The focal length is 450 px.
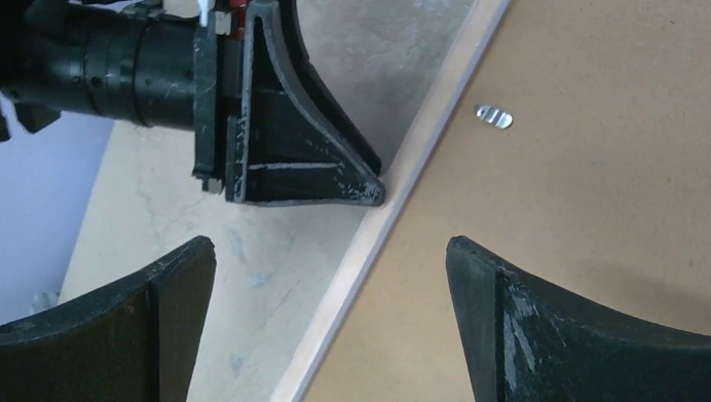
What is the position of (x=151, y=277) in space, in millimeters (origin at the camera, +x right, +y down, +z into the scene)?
(-47, 18, 101)

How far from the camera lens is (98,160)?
0.573m

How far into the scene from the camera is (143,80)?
0.205m

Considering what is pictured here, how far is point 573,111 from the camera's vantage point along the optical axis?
8.44 inches

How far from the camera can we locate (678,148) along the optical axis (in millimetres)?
193

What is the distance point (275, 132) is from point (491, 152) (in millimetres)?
111

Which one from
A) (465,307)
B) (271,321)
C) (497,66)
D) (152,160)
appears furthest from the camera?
(152,160)

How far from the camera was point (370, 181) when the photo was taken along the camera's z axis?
24.4cm

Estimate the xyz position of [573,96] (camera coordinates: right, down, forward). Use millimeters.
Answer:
(103, -50, 215)

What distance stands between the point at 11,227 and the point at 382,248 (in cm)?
52.2

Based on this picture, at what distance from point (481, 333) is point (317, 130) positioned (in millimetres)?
136

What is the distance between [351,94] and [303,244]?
11.0cm

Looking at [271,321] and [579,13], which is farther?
[271,321]

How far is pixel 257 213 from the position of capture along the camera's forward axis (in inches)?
13.84

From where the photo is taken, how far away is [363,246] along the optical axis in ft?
0.871

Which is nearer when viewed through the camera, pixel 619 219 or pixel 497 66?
pixel 619 219

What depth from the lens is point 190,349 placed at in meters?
0.122

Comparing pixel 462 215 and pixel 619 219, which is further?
pixel 462 215

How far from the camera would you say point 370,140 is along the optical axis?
0.293 meters

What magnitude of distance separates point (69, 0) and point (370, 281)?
0.699ft

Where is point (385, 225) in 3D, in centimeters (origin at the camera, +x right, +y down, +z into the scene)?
(1.7, 1.4, 26.0)

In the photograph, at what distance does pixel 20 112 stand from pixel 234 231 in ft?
0.575

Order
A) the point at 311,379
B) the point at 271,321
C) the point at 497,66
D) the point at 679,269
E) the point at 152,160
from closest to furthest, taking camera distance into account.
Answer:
the point at 679,269, the point at 497,66, the point at 311,379, the point at 271,321, the point at 152,160
